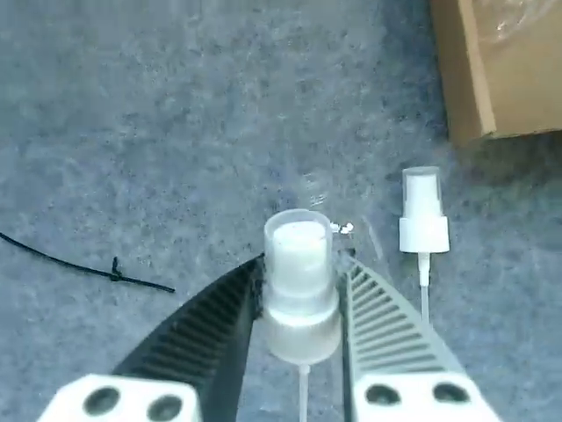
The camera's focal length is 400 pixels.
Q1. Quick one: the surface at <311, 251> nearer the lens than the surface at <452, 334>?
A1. Yes.

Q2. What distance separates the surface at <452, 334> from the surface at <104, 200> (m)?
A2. 0.195 m.

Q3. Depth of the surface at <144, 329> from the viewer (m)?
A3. 0.219 m.

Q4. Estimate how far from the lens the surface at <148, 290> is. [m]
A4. 0.217 m.

